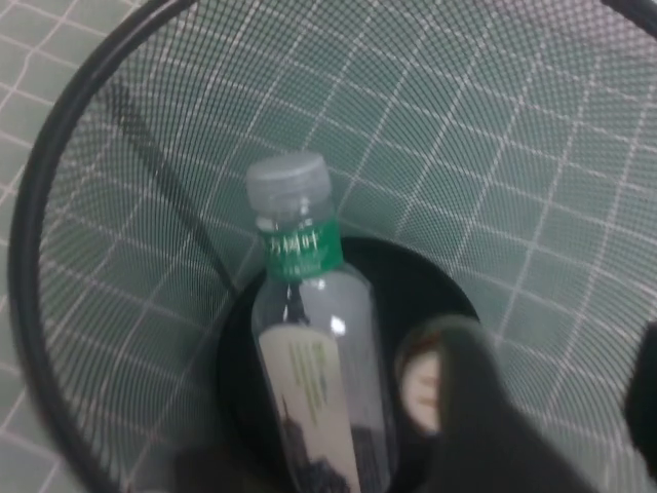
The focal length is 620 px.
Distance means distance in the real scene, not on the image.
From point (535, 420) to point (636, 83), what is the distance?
0.294m

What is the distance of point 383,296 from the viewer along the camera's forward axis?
0.447m

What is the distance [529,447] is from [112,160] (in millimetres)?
471

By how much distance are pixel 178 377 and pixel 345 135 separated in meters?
0.227

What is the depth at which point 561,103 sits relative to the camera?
512 millimetres

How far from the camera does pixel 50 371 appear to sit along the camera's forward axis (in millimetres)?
185

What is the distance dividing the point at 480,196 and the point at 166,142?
0.824 ft

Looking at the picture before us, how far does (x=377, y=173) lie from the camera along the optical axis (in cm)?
48.8

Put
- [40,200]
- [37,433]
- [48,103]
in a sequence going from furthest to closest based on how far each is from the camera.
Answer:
[48,103]
[37,433]
[40,200]

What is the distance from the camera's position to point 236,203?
47.9 centimetres

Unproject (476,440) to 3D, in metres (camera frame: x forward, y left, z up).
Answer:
(0.076, -0.018, -0.022)

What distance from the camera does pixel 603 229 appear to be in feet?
1.556

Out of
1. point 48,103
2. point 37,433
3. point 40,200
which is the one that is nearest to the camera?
point 40,200

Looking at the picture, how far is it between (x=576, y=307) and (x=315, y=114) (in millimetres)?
249

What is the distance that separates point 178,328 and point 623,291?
0.324 metres

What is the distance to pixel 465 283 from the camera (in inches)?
18.05

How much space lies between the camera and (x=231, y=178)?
0.487 metres

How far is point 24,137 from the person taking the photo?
19.62 inches

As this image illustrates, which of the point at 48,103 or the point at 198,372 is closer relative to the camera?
the point at 198,372

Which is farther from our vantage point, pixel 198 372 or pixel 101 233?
pixel 101 233

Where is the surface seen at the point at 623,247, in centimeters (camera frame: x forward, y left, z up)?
(46.9, -22.2, 0.9)

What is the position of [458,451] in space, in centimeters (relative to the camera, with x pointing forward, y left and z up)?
(7.3, -1.5, -2.2)

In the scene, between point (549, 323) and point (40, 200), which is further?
point (549, 323)
